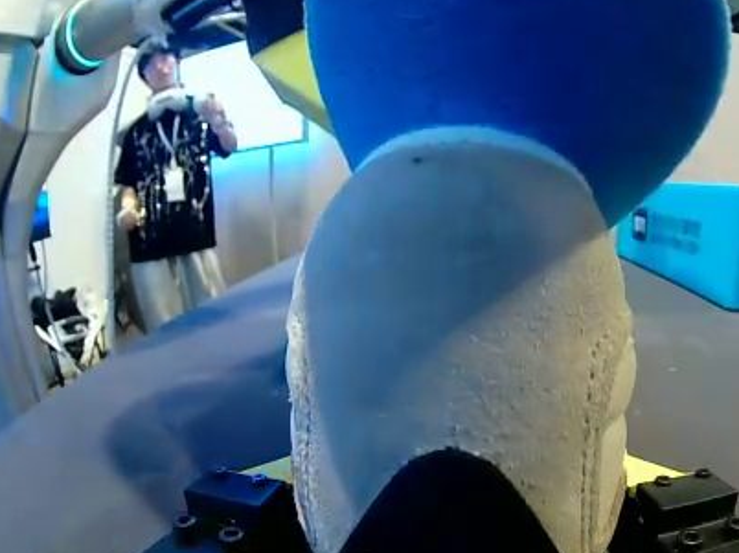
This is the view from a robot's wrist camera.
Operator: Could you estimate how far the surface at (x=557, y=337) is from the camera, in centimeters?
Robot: Looks like 5.7 cm.
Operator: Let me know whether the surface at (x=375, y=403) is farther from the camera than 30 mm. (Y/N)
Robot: Y
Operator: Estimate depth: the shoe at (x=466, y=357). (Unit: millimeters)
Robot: Maybe 57 mm.
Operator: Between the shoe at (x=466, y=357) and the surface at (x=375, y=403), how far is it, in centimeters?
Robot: Around 1.7 cm.
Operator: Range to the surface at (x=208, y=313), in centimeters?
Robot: That's 44.1 cm.
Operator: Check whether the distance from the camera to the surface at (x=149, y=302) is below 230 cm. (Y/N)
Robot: Y
